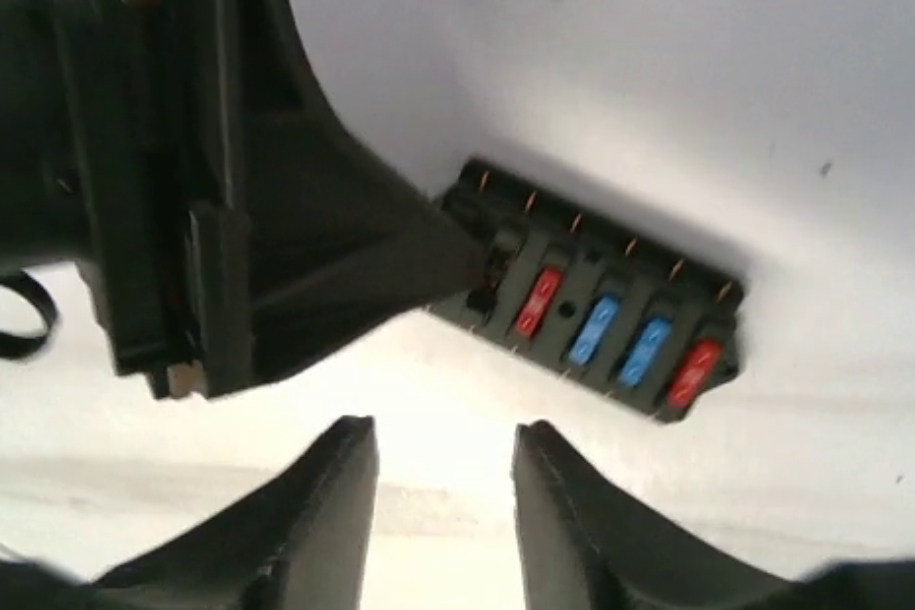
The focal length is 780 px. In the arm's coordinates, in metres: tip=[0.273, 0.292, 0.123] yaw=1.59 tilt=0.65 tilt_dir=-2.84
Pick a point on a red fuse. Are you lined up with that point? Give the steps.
Red fuse: pixel (695, 370)
Where the gripper would land if lowered straight down: (506, 321)
Error right in the image ~ 0.057 m
Error up in the image ~ -0.013 m
Image right, in the arm's axes = (cos(yaw), sin(yaw)) = (cos(1.59), sin(1.59)) = (-0.019, 1.000)
Image up, in the arm's axes = (-sin(yaw), cos(yaw)) = (-1.000, -0.019)
Move = error right * image right + error up * image up = 0.057 * (-0.019, 1.000) + (-0.013) * (-1.000, -0.019) = (0.012, 0.057) m
Target = tip + move = (0.273, 0.292) + (0.012, 0.057) = (0.285, 0.349) m
Distance to move = sqrt(0.012**2 + 0.057**2) = 0.058 m
Lined up (within 0.02 m)? 0.058 >= 0.02, so no
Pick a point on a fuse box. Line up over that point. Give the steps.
Fuse box: pixel (595, 302)
Where the gripper would land if lowered straight down: (506, 321)
Error right in the image ~ 0.027 m
Error up in the image ~ 0.007 m
Image right, in the arm's axes = (cos(yaw), sin(yaw)) = (cos(1.59), sin(1.59)) = (-0.019, 1.000)
Image up, in the arm's axes = (-sin(yaw), cos(yaw)) = (-1.000, -0.019)
Move = error right * image right + error up * image up = 0.027 * (-0.019, 1.000) + 0.007 * (-1.000, -0.019) = (-0.008, 0.027) m
Target = tip + move = (0.273, 0.292) + (-0.008, 0.027) = (0.265, 0.319) m
Distance to move = sqrt((-0.008)**2 + 0.027**2) = 0.028 m
Lined up before moving (within 0.02 m)? 0.028 >= 0.02, so no
